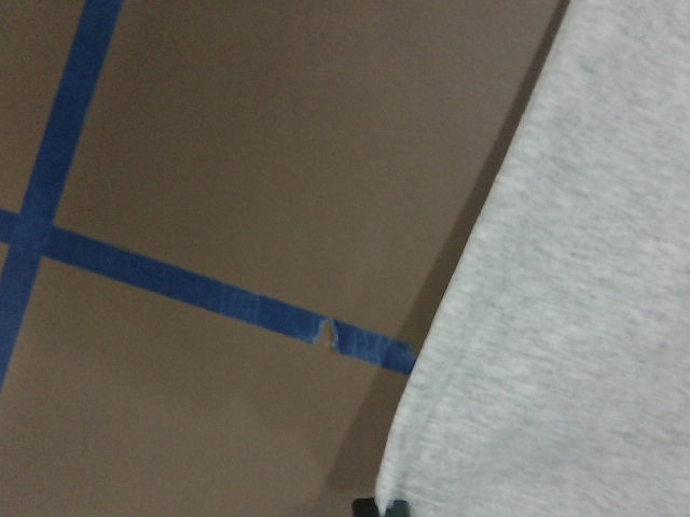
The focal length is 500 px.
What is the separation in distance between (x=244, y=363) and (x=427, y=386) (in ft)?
0.194

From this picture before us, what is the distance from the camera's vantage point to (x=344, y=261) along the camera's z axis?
0.160 m

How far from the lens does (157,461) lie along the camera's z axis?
164 millimetres

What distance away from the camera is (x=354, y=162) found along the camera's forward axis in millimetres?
157

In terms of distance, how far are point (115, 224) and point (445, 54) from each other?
0.115 m

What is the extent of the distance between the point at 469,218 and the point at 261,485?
111 mm

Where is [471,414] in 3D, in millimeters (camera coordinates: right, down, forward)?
(41, 49, 162)

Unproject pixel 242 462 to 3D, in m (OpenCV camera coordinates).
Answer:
(-0.034, 0.066, 0.165)

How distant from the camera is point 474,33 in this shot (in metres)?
0.155

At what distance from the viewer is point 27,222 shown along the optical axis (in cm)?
15.4

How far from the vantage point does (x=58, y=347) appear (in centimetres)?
15.9

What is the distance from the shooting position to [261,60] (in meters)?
0.152

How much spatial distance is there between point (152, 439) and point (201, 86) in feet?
0.373

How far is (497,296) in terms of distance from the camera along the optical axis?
16.2 centimetres

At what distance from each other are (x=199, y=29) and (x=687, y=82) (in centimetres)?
15.3

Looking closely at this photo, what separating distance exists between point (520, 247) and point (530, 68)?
56 mm

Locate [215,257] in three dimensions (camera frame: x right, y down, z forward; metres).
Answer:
(-0.041, -0.001, 0.158)

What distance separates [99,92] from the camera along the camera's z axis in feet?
0.495
